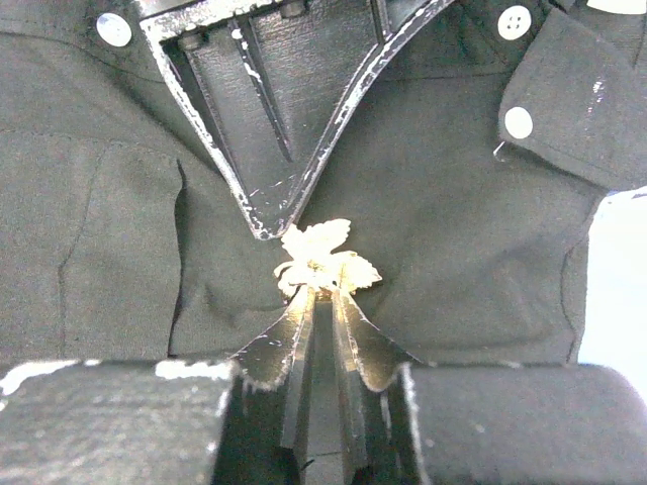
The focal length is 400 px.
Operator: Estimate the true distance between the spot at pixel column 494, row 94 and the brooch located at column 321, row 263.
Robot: Approx. 0.103 metres
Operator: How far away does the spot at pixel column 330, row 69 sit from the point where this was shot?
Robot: Approx. 0.119 metres
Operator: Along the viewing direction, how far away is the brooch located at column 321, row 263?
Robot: Approx. 0.165 metres
